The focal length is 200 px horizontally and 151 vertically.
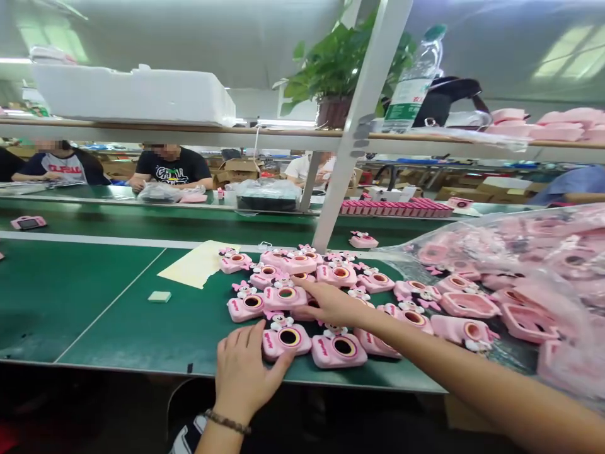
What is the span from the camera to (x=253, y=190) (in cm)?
103.3

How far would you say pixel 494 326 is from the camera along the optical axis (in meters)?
0.558

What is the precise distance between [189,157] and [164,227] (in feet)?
2.323

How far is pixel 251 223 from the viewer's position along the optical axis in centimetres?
102.4

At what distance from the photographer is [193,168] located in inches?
53.86

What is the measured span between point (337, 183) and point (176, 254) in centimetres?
58.0

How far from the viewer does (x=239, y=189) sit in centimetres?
104.3

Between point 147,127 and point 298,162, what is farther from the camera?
point 298,162

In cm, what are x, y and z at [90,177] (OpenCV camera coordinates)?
(-187.0, -59.0, 141.3)

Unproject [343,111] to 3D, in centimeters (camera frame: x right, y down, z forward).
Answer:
(10.6, -41.8, 57.3)

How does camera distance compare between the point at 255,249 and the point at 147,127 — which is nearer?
the point at 147,127

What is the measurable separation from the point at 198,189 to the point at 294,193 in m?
0.580

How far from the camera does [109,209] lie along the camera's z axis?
113.5 centimetres

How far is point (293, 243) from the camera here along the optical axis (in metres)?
1.038

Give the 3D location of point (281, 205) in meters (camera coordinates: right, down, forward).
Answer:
(-0.115, -0.151, 1.032)

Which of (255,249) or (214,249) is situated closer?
(214,249)

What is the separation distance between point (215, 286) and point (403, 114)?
71.2 centimetres

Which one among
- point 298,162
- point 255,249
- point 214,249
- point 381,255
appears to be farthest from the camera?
point 298,162

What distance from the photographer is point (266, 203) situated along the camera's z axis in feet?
3.331

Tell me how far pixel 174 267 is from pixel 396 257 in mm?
727

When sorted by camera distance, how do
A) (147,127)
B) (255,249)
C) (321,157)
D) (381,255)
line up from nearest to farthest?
(147,127) < (255,249) < (381,255) < (321,157)

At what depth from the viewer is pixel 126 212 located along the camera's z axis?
1120 mm

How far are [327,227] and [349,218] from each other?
604 millimetres
